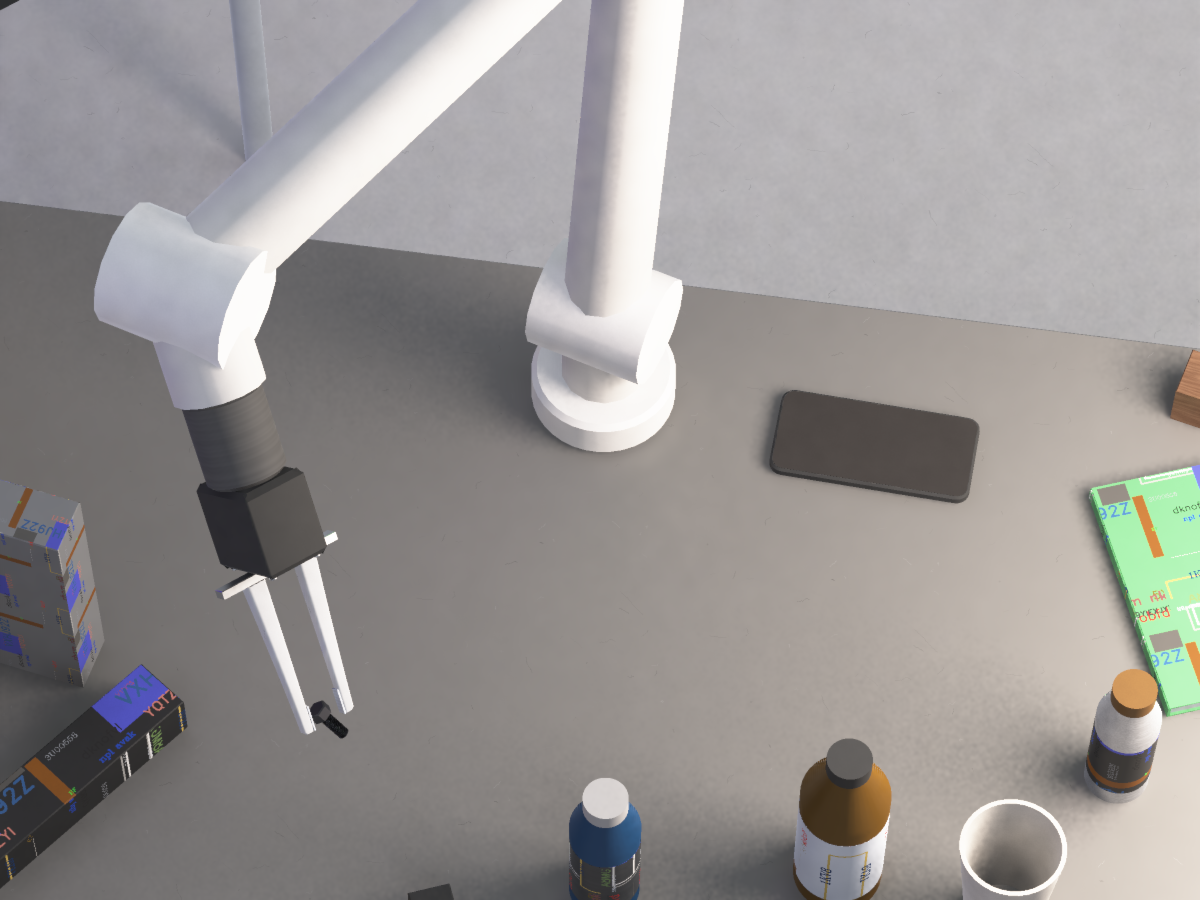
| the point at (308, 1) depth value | 14.7 feet |
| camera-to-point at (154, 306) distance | 9.1 feet |
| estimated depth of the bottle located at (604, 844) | 9.8 feet |
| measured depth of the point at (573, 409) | 10.7 feet |
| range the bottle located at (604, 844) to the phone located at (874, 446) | 1.4 feet |
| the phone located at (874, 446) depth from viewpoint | 10.7 feet |
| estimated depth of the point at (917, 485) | 10.7 feet |
